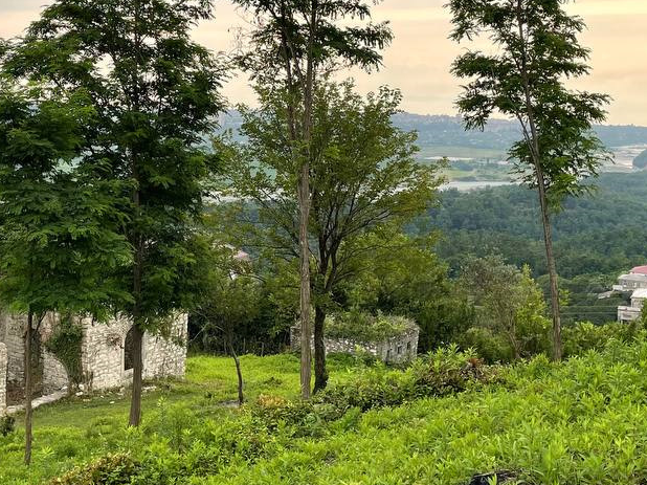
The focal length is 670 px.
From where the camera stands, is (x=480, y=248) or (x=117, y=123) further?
(x=480, y=248)

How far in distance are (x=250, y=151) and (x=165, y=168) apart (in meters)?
2.85

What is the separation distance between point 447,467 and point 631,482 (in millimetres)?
1252

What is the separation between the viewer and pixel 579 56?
15399 millimetres

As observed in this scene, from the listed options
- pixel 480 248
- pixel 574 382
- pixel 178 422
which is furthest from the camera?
pixel 480 248

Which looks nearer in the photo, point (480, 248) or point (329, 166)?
point (329, 166)

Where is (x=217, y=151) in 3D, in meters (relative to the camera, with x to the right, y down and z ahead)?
(-2.49, -2.13, 15.16)

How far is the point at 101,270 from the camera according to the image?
40.2 feet

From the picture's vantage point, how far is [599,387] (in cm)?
721

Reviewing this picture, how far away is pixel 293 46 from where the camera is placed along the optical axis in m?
13.2

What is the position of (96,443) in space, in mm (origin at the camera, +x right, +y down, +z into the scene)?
(-4371, 3837, 12629)

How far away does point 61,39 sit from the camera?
12242mm

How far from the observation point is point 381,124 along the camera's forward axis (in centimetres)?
1823

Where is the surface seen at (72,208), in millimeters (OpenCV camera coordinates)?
(-4341, -582, 11035)

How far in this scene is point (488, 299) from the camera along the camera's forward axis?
45.9m

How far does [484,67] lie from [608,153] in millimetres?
3499

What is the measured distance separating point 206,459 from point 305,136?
23.8 ft

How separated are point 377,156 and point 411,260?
3002 millimetres

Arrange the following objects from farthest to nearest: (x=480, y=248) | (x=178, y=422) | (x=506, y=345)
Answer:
(x=480, y=248)
(x=506, y=345)
(x=178, y=422)

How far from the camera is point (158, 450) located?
27.5 feet

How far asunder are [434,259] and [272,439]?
41.7 ft

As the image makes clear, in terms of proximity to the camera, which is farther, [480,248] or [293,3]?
[480,248]

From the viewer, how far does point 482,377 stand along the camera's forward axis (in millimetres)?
9696
